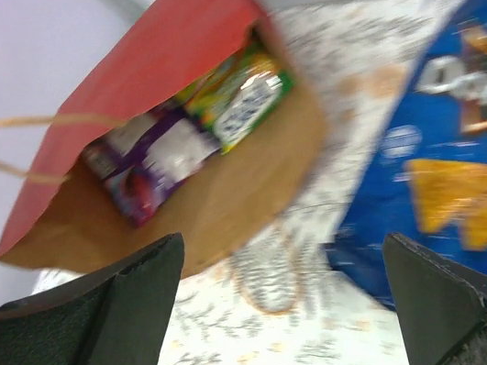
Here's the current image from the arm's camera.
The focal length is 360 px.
The fingertips would draw level with the paper bag @ <68, 226> after a forward move of 150 millimeters.
The forward offset of the purple snack packet from the gripper's fingertips along the gripper's axis is 255 millimeters.
To bring the tool in line with the paper bag @ <68, 226>, nudge it left.
